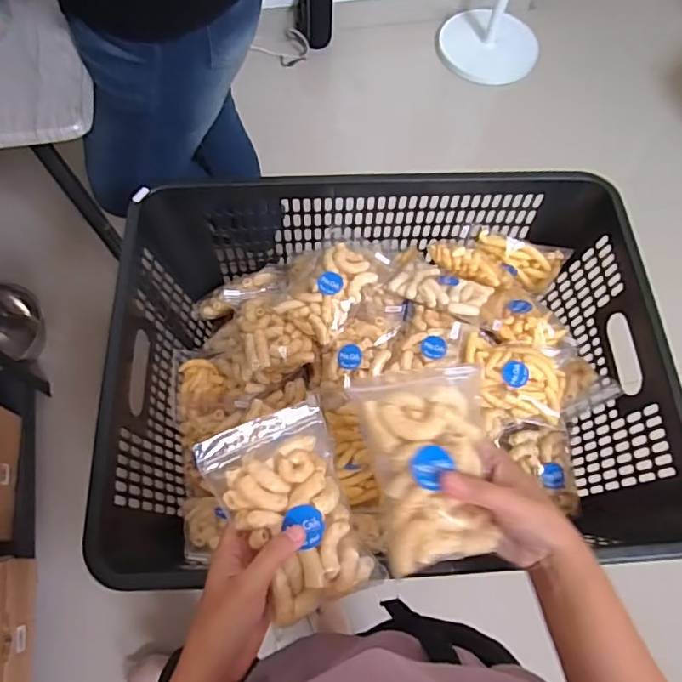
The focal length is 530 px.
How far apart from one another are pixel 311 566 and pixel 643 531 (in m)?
0.39

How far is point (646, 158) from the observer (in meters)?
2.09

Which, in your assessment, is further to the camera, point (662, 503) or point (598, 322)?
point (598, 322)

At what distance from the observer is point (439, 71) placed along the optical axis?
6.641 ft

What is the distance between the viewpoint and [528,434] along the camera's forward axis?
0.64 metres

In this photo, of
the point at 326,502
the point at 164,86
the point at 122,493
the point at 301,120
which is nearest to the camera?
the point at 326,502

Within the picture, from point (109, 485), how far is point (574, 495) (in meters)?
0.52

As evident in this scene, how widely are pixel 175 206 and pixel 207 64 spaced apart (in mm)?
247

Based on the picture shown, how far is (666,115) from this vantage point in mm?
2006

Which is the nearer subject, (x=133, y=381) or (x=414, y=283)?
(x=133, y=381)

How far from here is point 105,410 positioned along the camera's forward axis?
0.51 metres

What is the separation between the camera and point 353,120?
2.12m

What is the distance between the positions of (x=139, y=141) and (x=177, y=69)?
0.482 ft

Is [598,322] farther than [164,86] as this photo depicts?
No

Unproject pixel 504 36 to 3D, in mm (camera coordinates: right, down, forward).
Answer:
(588, -1094, 1918)

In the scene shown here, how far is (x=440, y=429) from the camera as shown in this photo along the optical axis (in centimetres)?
36.4

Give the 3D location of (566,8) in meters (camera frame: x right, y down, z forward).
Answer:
(0.874, -1.289, 2.068)

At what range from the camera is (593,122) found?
7.207ft

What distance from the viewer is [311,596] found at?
373 mm

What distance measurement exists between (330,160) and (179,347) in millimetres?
1670

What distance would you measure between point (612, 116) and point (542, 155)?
315 mm

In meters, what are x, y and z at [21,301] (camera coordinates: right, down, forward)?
(-0.790, -0.098, 1.322)

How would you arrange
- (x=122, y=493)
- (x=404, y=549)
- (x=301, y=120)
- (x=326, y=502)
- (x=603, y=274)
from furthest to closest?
(x=301, y=120) > (x=603, y=274) > (x=122, y=493) > (x=326, y=502) > (x=404, y=549)
